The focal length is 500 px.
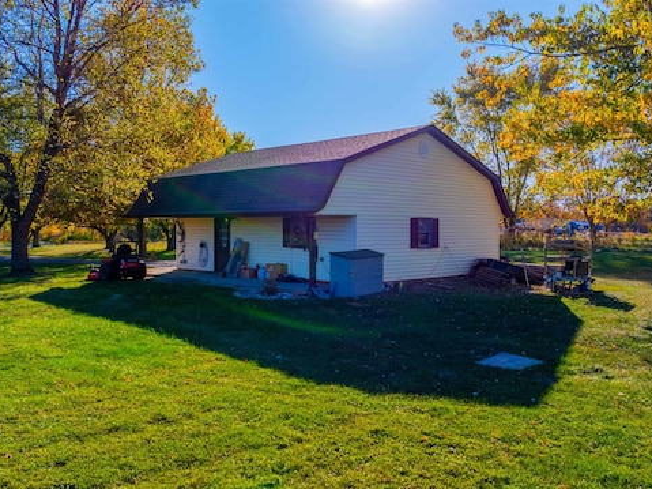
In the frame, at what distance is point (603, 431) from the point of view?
4.41 metres

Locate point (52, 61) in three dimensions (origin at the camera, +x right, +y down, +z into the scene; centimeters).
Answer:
(-877, -584, 1574)

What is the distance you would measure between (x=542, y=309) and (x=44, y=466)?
9.73 metres

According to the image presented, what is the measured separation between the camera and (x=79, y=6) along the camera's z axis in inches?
621

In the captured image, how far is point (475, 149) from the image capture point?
111 ft

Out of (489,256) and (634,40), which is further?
(489,256)

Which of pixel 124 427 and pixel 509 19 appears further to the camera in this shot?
pixel 509 19

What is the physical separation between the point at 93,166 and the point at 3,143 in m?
2.46

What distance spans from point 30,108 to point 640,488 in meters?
16.9

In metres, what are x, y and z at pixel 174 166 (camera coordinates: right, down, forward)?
(-7.08, -3.63, 23.17)

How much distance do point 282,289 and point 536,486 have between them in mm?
10096

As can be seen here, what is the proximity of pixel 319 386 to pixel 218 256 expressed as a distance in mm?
12918

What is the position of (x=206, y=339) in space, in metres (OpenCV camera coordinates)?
(-1.85, 1.47, 7.64)

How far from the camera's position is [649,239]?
35.2 meters

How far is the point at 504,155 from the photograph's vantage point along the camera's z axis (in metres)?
33.4

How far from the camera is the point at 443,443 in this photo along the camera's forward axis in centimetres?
407

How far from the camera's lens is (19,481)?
3.38 m

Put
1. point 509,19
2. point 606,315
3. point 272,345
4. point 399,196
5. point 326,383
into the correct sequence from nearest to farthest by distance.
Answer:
point 326,383, point 272,345, point 606,315, point 509,19, point 399,196

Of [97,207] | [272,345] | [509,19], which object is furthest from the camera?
[97,207]

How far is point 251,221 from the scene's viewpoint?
1661cm

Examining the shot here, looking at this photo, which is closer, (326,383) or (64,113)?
(326,383)

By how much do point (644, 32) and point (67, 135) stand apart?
15.3 meters

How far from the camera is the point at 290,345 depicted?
7344 millimetres
